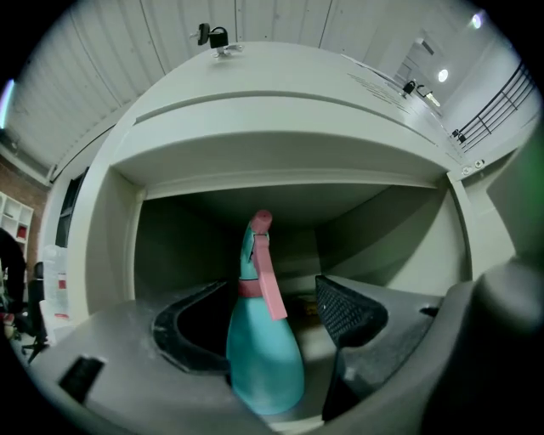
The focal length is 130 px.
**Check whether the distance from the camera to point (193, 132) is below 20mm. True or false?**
False

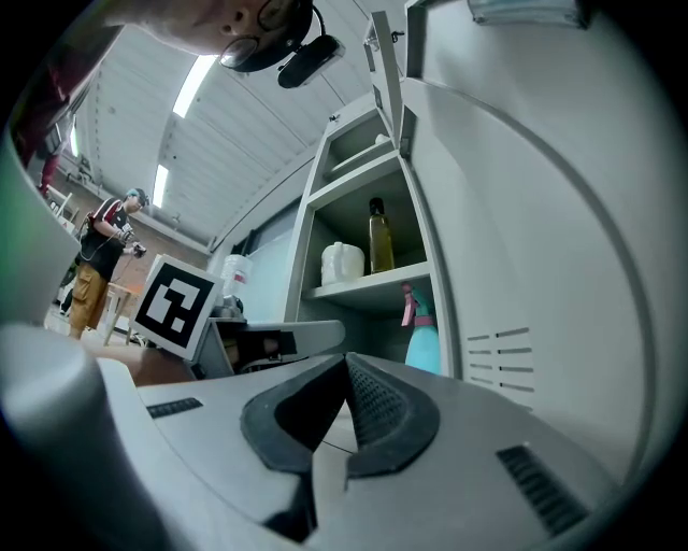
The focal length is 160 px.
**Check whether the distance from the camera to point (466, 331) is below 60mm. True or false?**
False

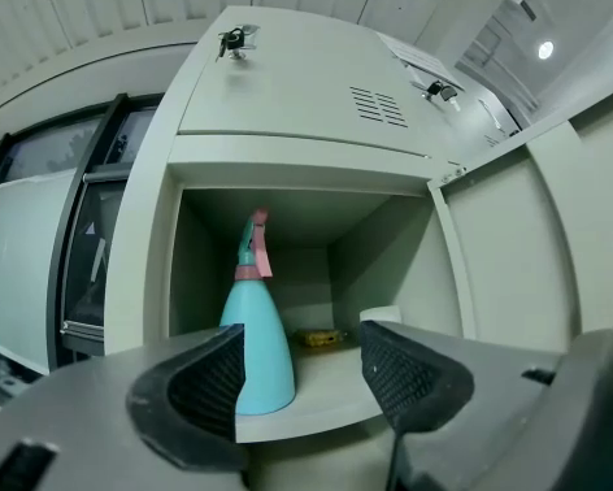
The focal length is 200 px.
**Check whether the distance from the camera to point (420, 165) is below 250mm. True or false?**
True

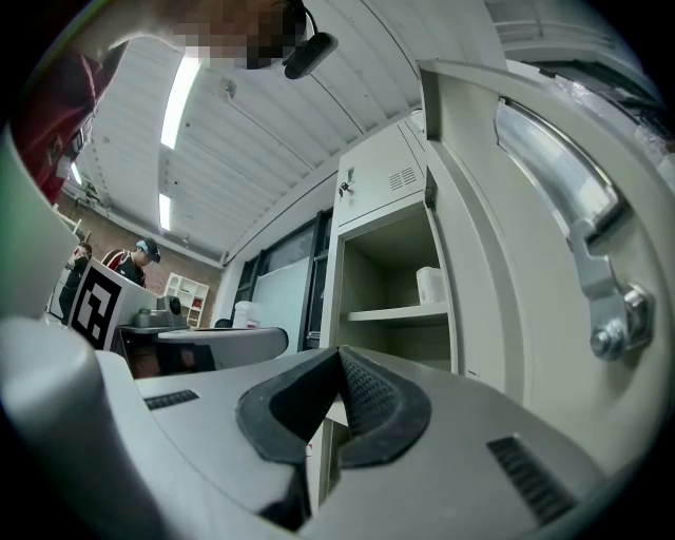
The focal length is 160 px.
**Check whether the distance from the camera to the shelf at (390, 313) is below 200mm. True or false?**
False

